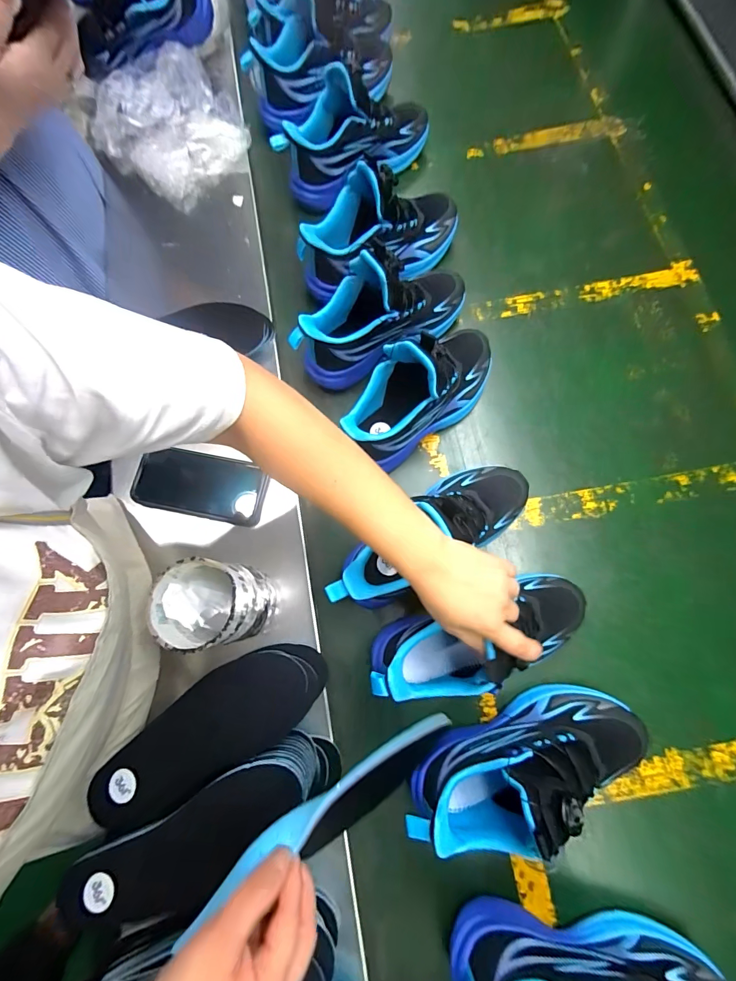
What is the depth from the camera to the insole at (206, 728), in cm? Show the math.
Edges: (88, 809), (324, 659)
Physical span parallel to the image plane ≈ 27.7 cm
Apparent span = √((324 − 88)² + (809 − 659)²) = 280 px
Focal length ≈ 400 px
Depth = focal length × physical span ÷ apparent span = 400 × 27.7 ÷ 280 = 39.6 cm
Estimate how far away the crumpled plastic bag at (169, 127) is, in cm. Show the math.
Edges: (117, 69), (215, 186)
Physical span parallel to the image plane ≈ 24.5 cm
Apparent span = √((215 − 117)² + (186 − 69)²) = 153 px
Depth = focal length × physical span ÷ apparent span = 400 × 24.5 ÷ 153 = 64.1 cm
